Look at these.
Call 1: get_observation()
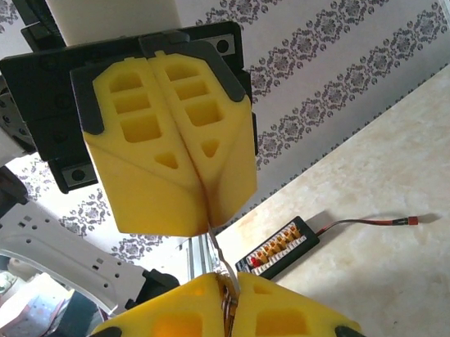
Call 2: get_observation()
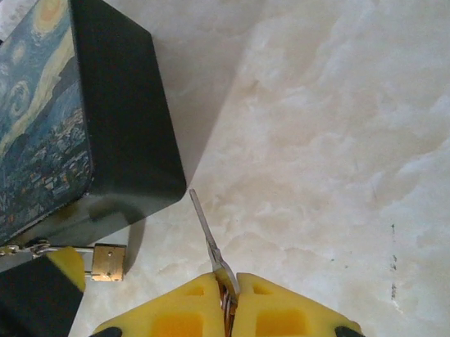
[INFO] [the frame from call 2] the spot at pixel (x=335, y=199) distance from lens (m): 0.189
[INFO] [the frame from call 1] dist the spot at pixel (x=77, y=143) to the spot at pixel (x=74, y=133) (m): 0.005
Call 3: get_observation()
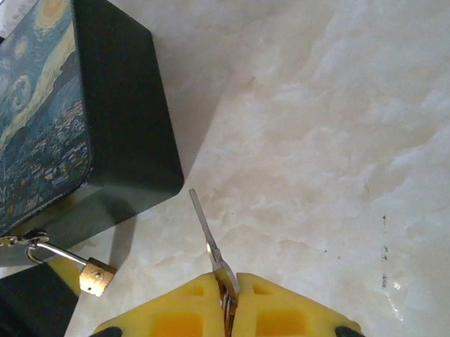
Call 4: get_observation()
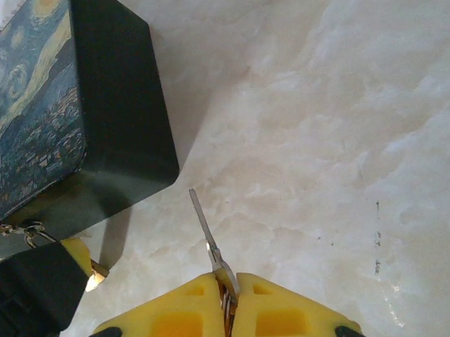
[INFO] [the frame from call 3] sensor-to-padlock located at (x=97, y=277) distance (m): 0.272
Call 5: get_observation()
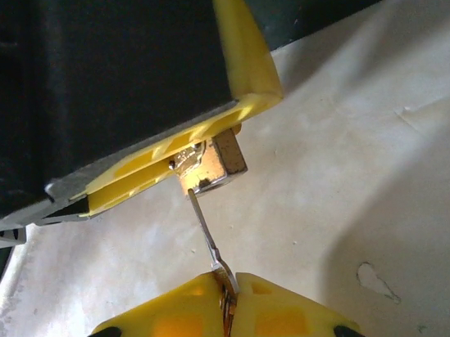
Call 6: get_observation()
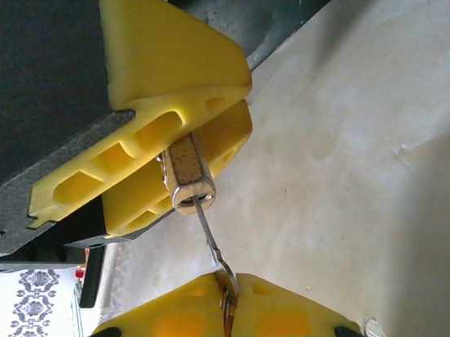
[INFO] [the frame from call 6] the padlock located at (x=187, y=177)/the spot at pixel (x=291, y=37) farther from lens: spot at pixel (x=291, y=37)
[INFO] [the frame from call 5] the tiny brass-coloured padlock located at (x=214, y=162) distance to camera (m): 0.085
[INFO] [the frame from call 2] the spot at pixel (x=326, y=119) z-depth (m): 0.199
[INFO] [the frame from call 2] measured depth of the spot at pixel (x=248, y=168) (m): 0.224
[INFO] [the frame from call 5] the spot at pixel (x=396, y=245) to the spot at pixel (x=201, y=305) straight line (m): 0.049
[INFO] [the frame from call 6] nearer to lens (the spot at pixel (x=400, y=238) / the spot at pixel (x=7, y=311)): spot at pixel (x=400, y=238)
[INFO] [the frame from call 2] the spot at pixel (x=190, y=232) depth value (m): 0.243
